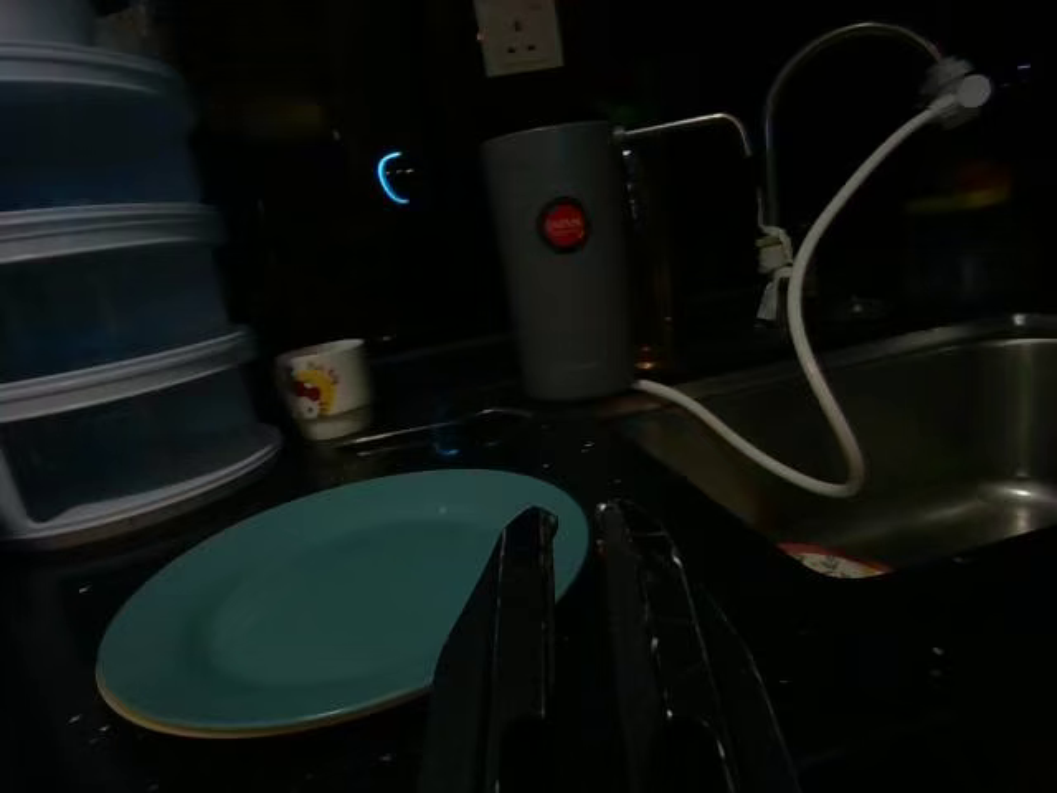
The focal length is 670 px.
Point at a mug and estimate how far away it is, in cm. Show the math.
Pixel: (324, 379)
Edges: (285, 399), (368, 383)
Size in pixels = √((368 - 285)² + (399 - 383)²) = 85 px
Physical size ≈ 7.7 cm
Depth = focal length × physical size / size in pixels = 670 × 7.7 / 85 = 60.7 cm
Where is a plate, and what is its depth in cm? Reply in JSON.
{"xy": [306, 618], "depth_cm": 31.1}
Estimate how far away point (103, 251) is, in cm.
45.3
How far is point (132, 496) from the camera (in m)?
0.495
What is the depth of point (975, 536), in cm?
65.2
